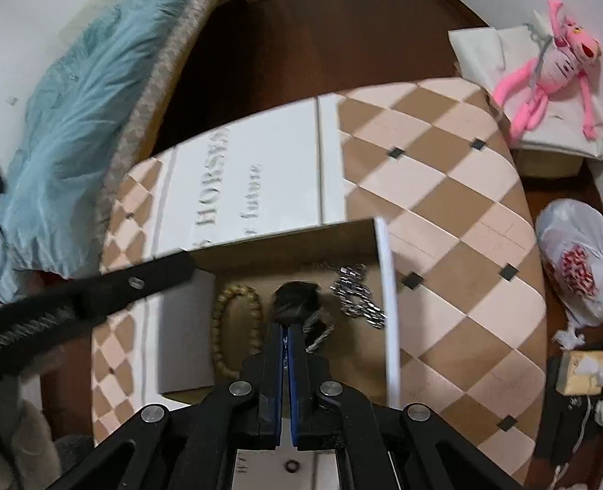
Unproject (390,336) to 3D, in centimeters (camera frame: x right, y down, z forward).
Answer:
(4.8, 4.8, 13.9)

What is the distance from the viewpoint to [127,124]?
51.7cm

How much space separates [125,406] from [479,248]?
17.66 inches

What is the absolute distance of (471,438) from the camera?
0.493 feet

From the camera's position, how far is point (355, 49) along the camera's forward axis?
3.070ft

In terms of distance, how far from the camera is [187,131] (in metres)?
1.149

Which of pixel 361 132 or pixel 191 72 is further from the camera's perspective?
pixel 191 72

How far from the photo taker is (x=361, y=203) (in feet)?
0.811

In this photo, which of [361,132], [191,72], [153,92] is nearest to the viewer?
[361,132]

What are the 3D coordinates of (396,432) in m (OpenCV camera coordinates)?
(0.028, 0.052, 0.064)

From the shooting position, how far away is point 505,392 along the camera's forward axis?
15.2cm

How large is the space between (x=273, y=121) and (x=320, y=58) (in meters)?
0.927

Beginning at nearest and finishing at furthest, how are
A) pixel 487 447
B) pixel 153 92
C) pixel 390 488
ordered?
pixel 390 488 < pixel 487 447 < pixel 153 92

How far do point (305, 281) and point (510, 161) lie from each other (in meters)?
0.227

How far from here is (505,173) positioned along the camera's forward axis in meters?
0.200

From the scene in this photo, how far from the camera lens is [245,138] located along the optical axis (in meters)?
0.330

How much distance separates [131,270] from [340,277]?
0.161 m

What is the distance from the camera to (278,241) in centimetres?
19.5

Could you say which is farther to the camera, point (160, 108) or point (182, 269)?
point (160, 108)

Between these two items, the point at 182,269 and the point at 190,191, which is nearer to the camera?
the point at 182,269

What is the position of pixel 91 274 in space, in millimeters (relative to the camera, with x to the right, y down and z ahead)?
(-383, 50, 408)

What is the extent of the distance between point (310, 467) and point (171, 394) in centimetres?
13.6
